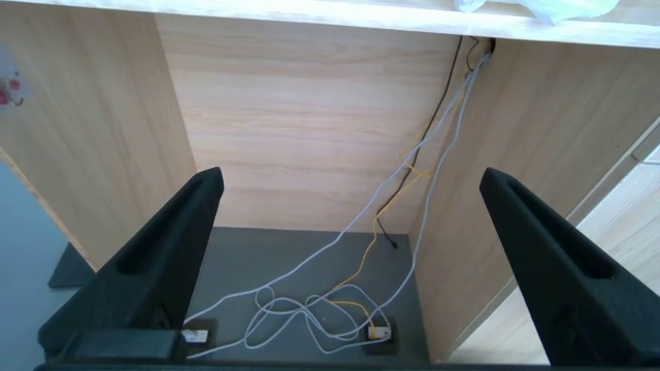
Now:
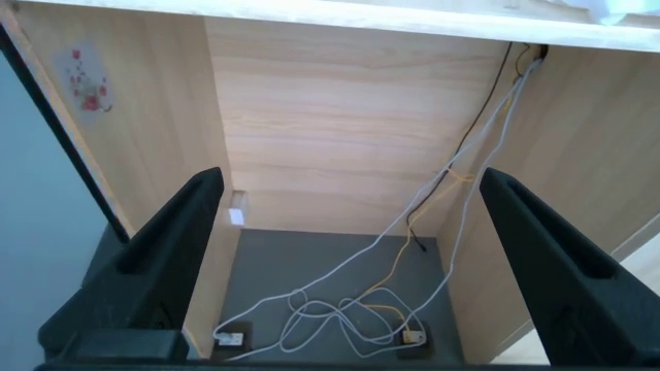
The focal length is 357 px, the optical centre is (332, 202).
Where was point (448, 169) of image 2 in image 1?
[410, 165]
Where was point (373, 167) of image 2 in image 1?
[338, 164]
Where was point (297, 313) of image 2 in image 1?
[263, 310]
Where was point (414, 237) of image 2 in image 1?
[384, 234]
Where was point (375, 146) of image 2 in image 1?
[338, 143]
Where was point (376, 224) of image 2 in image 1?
[347, 221]
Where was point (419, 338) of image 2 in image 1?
[384, 334]
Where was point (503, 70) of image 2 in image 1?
[456, 65]
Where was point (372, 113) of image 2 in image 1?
[331, 110]
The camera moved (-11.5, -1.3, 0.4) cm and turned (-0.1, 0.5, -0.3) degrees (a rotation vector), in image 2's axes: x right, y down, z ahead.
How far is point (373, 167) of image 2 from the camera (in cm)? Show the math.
In image 1: (338, 164)
Lens distortion: small
Corrected for the turn = (338, 164) rotated by (0.1, -0.5, 0.3) degrees = (335, 163)
Parallax in x = 335 - 373 = -38 px
Pixels from centre = 335 - 332 = 3 px
Depth = (focal length * move right - pixels from centre * move ahead) / parallax = (357 * (-11.5) - 3 * 0.4) / (-38) = (-4105.5 - 1.2) / (-38) = -4106.7 / (-38) = 108.1 cm
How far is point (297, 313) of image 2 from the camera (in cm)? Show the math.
In image 1: (263, 310)
Lens distortion: small
Corrected for the turn = (263, 310) rotated by (0.1, -0.5, 0.3) degrees = (259, 309)
Parallax in x = 259 - 297 = -38 px
Pixels from centre = 259 - 332 = -73 px
Depth = (focal length * move right - pixels from centre * move ahead) / parallax = (357 * (-11.5) - (-73) * 0.4) / (-38) = (-4105.5 - (-29.2)) / (-38) = -4076.3 / (-38) = 107.3 cm
